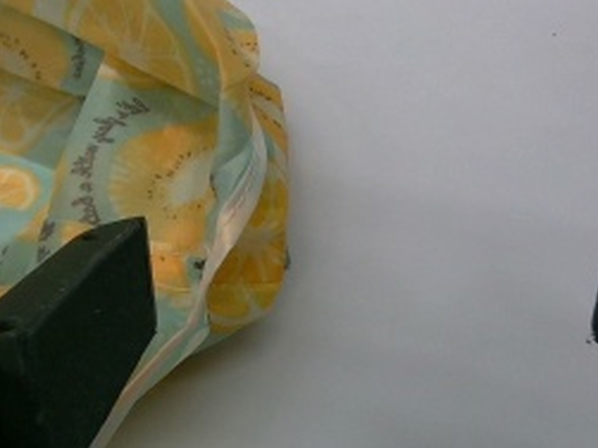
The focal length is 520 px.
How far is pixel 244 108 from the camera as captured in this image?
0.132 metres

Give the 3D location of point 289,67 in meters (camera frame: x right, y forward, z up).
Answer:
(-0.004, 0.246, 0.075)

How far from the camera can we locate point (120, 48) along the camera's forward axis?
0.530 ft

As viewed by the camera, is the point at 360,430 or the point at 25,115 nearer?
the point at 360,430

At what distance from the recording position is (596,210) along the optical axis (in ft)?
0.642

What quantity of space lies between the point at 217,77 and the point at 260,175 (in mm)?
33

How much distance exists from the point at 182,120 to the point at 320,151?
65mm

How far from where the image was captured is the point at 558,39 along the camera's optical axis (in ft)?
0.848

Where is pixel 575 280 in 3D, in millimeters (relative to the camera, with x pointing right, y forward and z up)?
(98, 179, -20)

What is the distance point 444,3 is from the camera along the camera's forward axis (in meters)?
0.278

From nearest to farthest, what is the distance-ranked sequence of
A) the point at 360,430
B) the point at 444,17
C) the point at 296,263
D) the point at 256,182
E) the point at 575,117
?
1. the point at 256,182
2. the point at 360,430
3. the point at 296,263
4. the point at 575,117
5. the point at 444,17

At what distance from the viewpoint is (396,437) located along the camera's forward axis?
150mm

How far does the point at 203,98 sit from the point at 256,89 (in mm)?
37

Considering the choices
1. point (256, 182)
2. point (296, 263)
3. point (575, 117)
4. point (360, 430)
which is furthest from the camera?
point (575, 117)

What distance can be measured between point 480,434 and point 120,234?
0.395 ft

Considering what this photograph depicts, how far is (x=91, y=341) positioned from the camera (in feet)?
0.243

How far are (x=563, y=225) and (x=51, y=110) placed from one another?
0.203 m

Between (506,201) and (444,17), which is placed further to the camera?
(444,17)

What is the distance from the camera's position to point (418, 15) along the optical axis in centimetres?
27.0

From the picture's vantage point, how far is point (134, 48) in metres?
0.159

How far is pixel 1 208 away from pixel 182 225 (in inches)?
3.35

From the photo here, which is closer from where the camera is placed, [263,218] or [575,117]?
[263,218]

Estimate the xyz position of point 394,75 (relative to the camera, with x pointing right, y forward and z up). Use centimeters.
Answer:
(4.5, 24.1, 7.1)
